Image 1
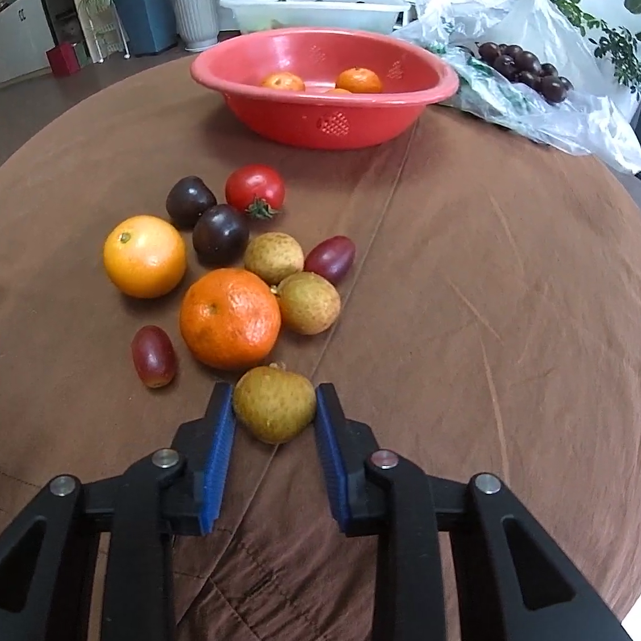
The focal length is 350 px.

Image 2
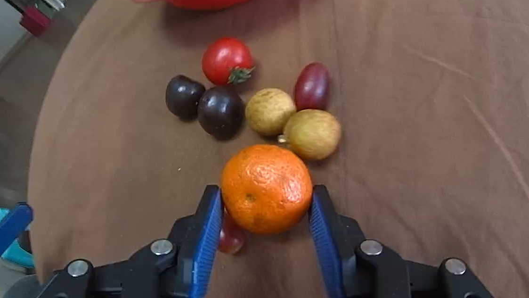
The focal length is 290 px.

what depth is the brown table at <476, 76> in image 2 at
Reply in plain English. The brown table at <476, 76> in image 2 sits about 12.2 centimeters away.
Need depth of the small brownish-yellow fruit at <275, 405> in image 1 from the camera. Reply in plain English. Roughly 10.6 centimeters.
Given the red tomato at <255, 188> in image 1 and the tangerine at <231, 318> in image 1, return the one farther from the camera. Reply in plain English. The red tomato, I'd say.
